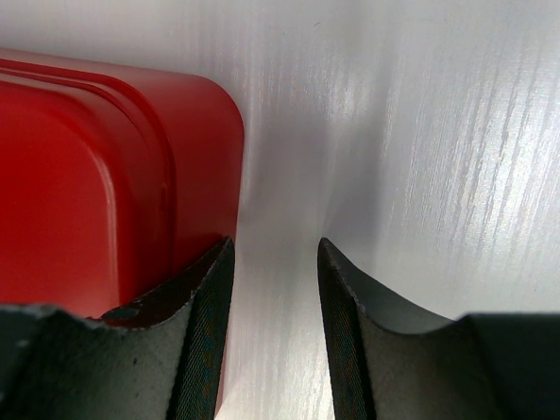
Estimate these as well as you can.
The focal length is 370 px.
What is the distance between the camera and point [398, 230]? -> Looks like 139 mm.
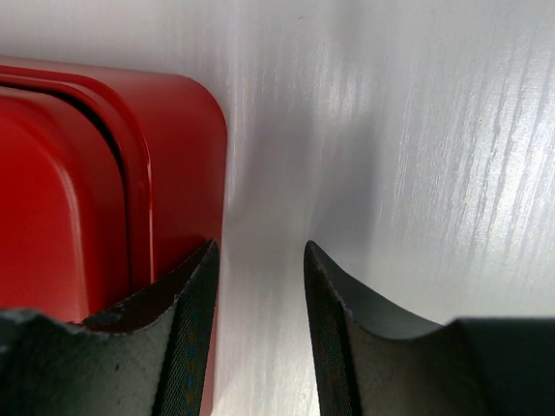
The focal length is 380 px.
What is the distance between the camera and point [136, 215]? -> Looks like 98 mm.
